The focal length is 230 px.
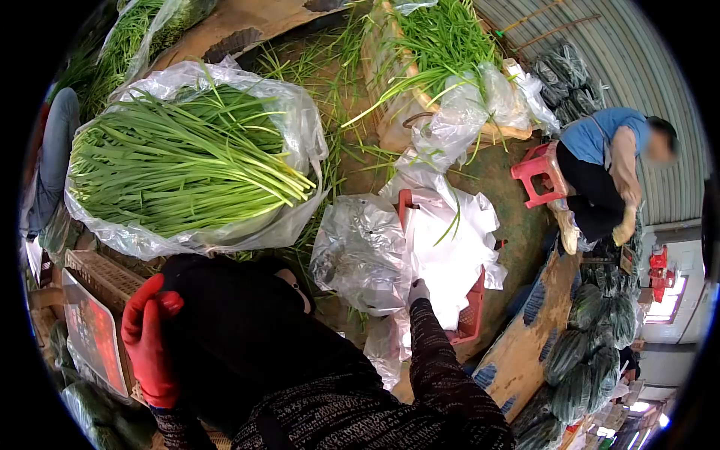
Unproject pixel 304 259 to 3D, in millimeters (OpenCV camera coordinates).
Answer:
(-182, 83, 648)

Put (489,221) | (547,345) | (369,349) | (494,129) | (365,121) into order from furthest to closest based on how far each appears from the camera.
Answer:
(547,345)
(365,121)
(489,221)
(369,349)
(494,129)

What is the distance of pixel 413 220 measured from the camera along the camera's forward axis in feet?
2.187

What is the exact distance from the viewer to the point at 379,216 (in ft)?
2.075

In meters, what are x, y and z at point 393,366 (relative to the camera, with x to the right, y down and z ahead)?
(0.075, 0.391, 0.574)

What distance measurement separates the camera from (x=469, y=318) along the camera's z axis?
71.8cm

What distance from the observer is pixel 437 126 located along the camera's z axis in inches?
16.19

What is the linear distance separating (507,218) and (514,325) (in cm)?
48.9

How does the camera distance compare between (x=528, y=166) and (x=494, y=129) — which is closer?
(x=494, y=129)

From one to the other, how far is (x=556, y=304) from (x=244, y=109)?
1477 mm

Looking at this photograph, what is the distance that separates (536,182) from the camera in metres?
1.030

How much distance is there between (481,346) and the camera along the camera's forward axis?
0.836 meters

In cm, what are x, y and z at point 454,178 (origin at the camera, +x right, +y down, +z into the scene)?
(34.0, -20.3, 84.4)

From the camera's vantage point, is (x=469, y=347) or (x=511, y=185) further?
(x=511, y=185)

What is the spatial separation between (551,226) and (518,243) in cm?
40.8

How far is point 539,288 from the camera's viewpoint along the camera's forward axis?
0.824 m

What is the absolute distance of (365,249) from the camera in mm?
623

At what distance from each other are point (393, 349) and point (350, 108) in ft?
2.600

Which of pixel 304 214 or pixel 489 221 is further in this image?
pixel 489 221

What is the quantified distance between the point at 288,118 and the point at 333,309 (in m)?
0.545

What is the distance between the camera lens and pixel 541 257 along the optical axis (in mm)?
1021

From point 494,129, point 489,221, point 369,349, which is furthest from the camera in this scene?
point 489,221

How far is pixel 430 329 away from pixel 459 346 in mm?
499
